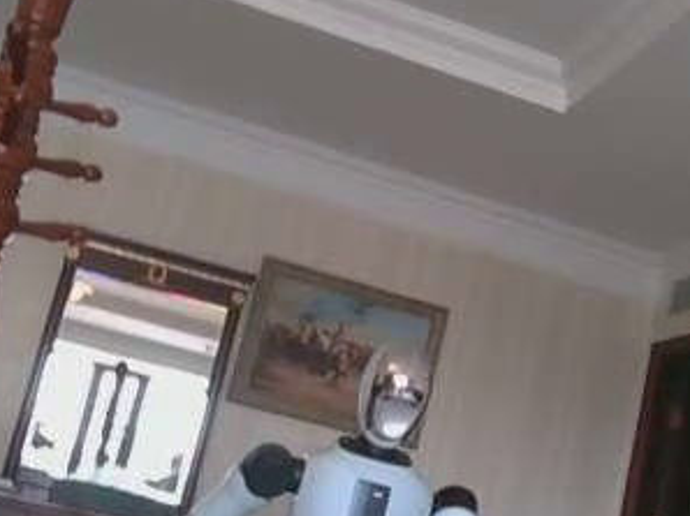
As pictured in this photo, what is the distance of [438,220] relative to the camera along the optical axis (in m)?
3.954

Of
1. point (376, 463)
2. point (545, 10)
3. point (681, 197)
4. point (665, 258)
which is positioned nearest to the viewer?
point (376, 463)

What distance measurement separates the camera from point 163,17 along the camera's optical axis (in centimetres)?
311.8

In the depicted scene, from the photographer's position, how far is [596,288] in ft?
13.267

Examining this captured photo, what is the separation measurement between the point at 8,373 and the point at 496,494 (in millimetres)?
2005

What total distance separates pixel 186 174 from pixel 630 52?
1832 mm

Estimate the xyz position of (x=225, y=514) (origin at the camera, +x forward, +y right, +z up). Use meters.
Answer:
(1.859, -0.248, -0.536)

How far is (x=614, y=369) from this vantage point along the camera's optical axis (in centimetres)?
397.3

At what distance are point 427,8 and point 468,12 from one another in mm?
131

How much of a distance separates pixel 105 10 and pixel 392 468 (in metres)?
2.018

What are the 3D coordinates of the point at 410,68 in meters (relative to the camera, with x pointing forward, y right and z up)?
(3.064, 0.217, 0.610)

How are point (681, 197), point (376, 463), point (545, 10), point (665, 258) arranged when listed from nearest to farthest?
point (376, 463)
point (545, 10)
point (681, 197)
point (665, 258)

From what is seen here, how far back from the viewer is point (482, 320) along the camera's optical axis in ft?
12.777

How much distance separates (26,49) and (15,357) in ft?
7.949

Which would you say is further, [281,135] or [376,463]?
[281,135]

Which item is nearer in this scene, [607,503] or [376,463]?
[376,463]

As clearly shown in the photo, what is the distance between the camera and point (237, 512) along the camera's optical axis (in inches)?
73.16

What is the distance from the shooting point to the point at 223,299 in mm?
3627

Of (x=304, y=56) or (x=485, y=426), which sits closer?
(x=304, y=56)

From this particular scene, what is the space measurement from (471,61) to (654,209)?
3.692 feet

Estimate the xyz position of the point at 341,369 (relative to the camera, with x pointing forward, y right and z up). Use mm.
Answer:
(3705, -13, -457)

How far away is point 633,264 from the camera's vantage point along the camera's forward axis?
4.109 m

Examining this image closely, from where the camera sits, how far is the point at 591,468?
384.2cm
